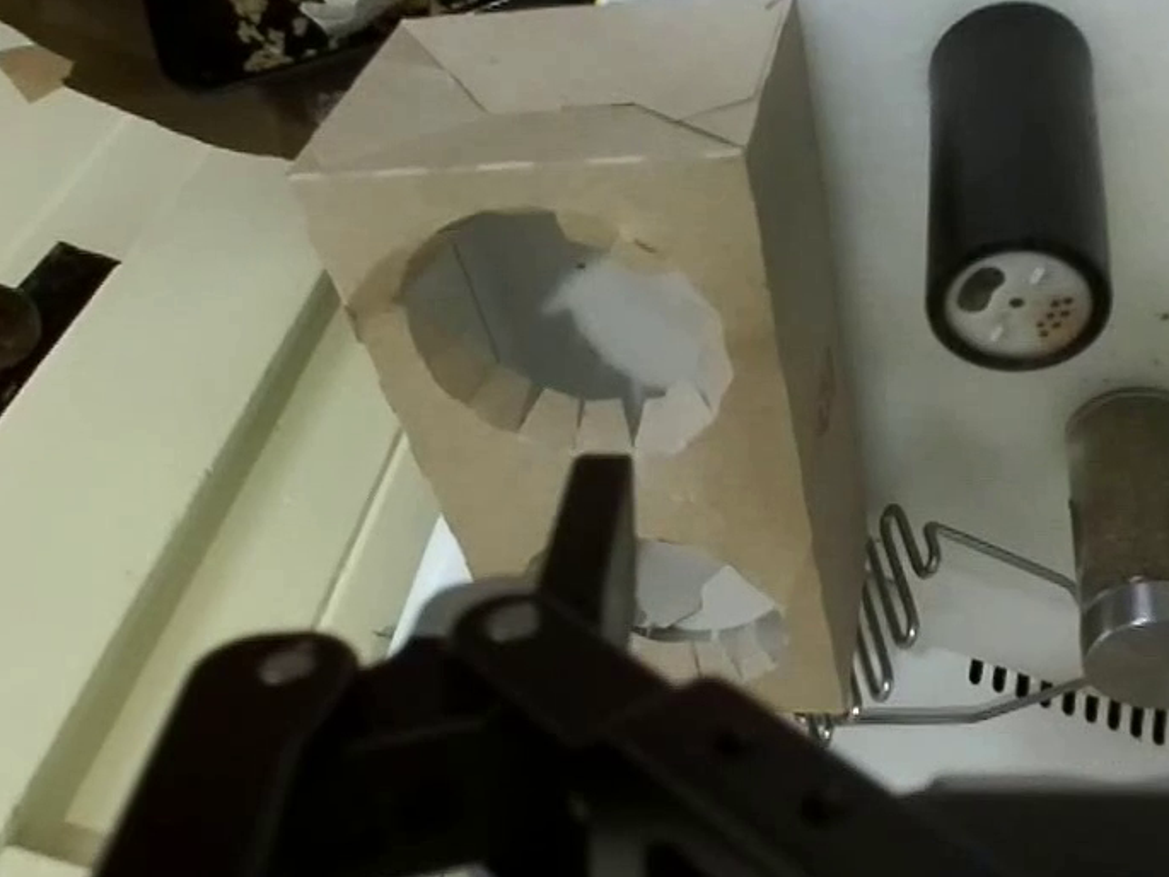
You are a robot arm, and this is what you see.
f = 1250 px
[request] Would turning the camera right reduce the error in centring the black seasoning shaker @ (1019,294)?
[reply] yes
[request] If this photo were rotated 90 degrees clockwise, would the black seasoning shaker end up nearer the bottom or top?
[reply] bottom
